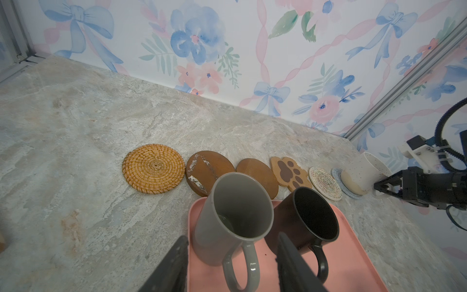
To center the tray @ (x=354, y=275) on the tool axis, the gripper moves 24.5 centimeters right and 25.9 centimeters down.
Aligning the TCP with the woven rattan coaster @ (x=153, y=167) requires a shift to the left.
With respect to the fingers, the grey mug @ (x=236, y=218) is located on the right.
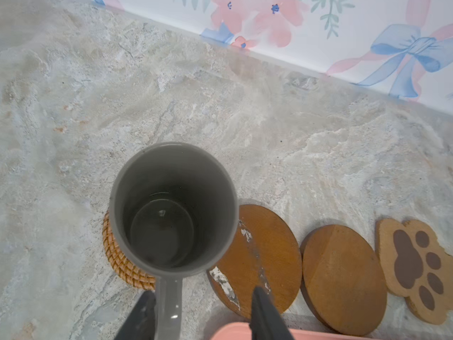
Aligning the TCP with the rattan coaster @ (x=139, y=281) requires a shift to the left.
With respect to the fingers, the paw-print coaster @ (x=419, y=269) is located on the right.
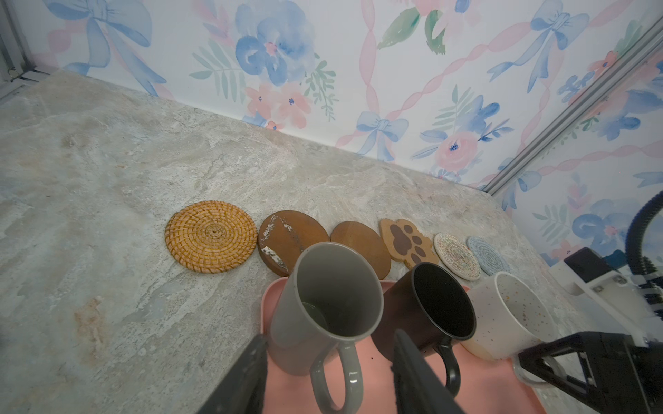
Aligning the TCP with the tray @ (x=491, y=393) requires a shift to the right.
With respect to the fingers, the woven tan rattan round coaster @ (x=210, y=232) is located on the left.
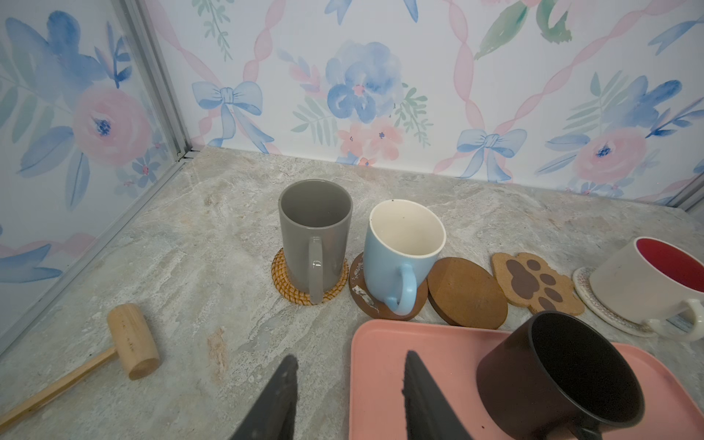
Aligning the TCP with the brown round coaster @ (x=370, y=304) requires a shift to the right.
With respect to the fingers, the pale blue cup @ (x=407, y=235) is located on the right.
